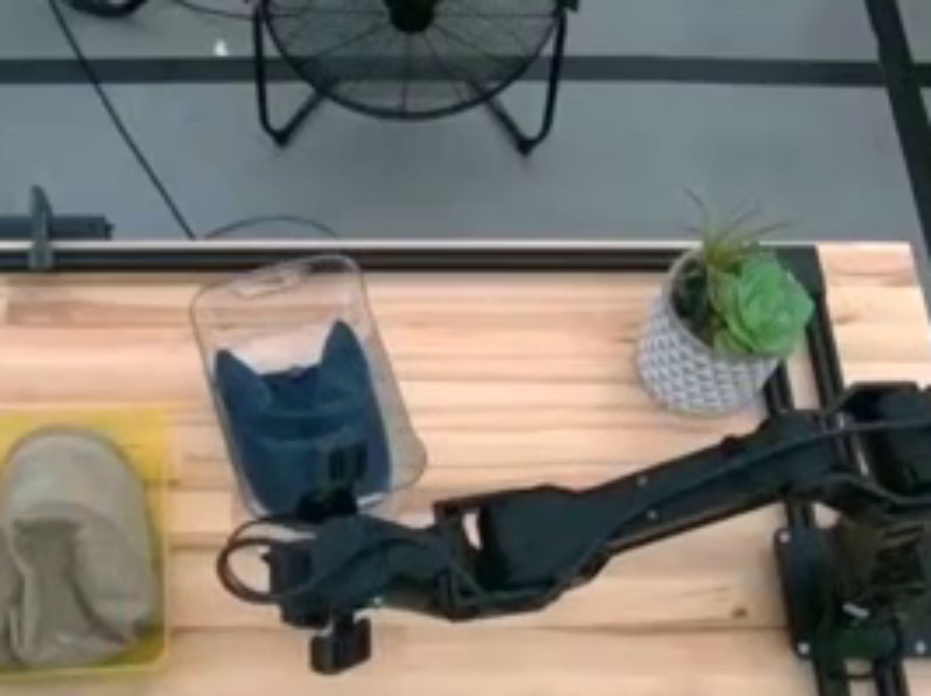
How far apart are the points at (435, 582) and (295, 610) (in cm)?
11.0
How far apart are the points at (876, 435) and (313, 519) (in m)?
0.396
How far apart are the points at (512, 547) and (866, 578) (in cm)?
34.6
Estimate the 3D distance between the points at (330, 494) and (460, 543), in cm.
13.4
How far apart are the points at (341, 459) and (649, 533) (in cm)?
23.4
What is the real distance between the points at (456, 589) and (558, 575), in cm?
6.7
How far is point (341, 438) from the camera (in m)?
0.838
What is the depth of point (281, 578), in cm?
79.9
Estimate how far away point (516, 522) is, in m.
0.742
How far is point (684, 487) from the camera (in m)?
0.698
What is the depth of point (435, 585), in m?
0.747
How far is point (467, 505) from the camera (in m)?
0.766
